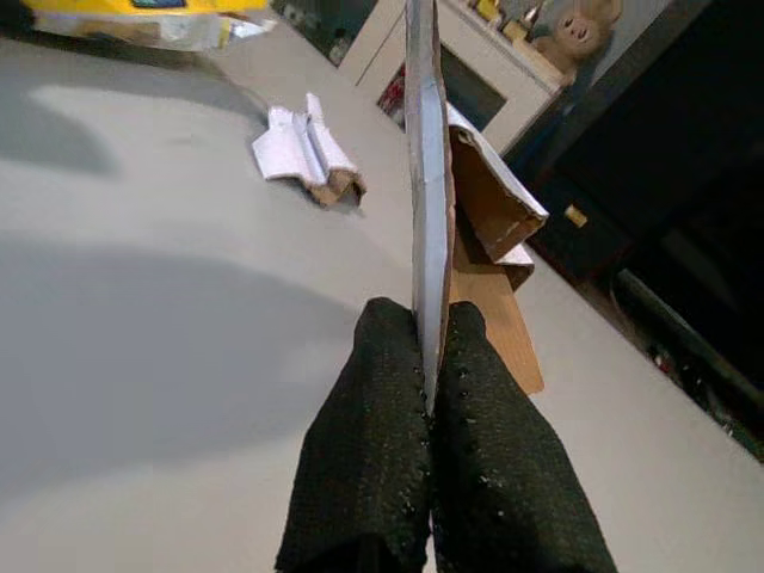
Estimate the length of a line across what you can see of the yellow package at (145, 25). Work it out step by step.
True size ≈ 16.5 cm
Edge pixels: (34, 25), (272, 25)
Apparent size = 272 - 34 = 238 px
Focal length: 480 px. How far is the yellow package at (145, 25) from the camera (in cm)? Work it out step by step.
Depth = focal length × true size / apparent size = 480 × 16.5 / 238 = 33.3 cm
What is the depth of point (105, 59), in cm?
33.3
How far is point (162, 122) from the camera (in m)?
0.32
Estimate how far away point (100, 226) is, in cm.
22.4
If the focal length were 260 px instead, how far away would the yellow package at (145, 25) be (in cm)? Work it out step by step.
Depth = focal length × true size / apparent size = 260 × 16.5 / 238 = 18.0 cm
